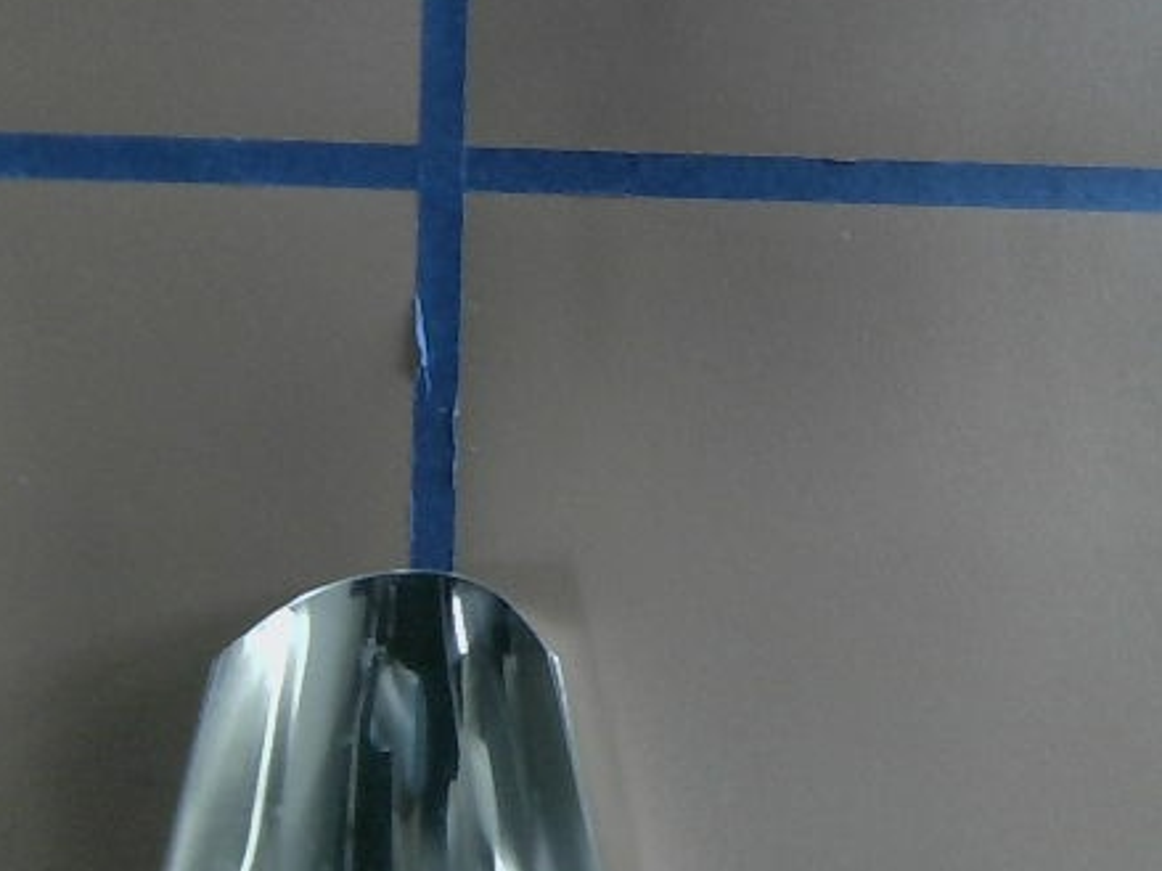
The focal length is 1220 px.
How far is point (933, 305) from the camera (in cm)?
27.9
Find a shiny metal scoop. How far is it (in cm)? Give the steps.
Position in the image: (382, 808)
Edges: (183, 795), (578, 795)
Size in the image = 578 - 183 = 395 px
Actual size ≈ 8.0 cm
Depth = focal length · actual size / size in the image = 1220 · 8.0 / 395 = 24.7 cm
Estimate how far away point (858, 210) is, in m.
0.277
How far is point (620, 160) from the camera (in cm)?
27.4
